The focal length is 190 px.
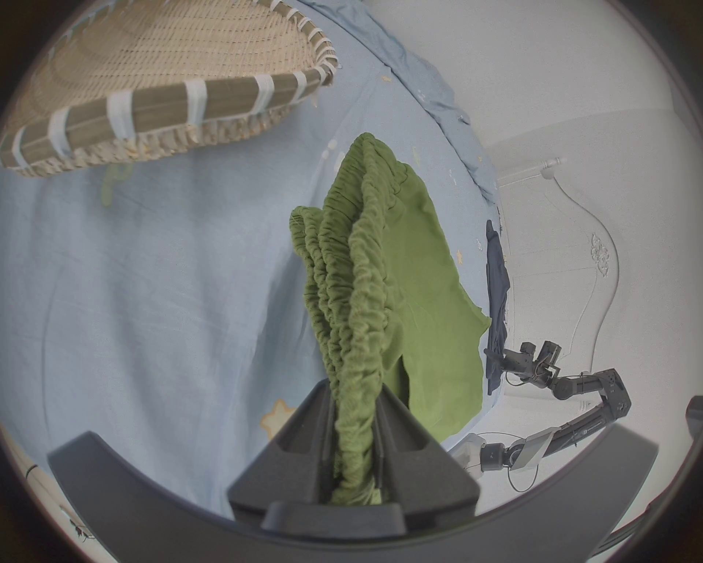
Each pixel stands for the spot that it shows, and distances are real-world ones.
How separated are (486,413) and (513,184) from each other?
135.7 centimetres

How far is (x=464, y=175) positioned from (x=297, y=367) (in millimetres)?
757

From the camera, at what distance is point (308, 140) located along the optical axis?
0.156 meters

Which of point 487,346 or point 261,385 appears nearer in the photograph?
point 261,385

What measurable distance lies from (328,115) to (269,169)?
12.3cm

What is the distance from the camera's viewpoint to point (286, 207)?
0.459 feet

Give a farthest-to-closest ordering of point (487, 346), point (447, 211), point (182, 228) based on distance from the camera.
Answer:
point (487, 346) > point (447, 211) > point (182, 228)

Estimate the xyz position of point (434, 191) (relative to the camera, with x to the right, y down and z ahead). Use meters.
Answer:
(0.169, -0.182, 0.340)

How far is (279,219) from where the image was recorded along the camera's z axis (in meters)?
0.136

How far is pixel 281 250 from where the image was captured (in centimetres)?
13.6

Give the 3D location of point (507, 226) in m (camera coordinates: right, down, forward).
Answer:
(0.966, -0.340, 0.934)

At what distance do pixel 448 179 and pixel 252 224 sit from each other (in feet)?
1.601

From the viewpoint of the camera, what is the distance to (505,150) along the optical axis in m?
1.093

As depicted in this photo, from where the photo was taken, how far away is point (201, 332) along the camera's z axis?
9.7 centimetres

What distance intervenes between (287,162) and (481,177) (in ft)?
2.822

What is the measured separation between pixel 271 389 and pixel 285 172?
172 mm

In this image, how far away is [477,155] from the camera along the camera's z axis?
0.583 metres

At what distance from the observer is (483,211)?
66.0 cm

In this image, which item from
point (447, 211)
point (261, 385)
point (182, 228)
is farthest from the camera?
point (447, 211)

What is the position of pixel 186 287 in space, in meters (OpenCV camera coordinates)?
(-0.100, 0.003, 0.094)

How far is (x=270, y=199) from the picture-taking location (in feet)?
0.433

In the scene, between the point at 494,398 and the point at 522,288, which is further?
the point at 522,288

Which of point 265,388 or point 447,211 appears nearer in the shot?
point 265,388
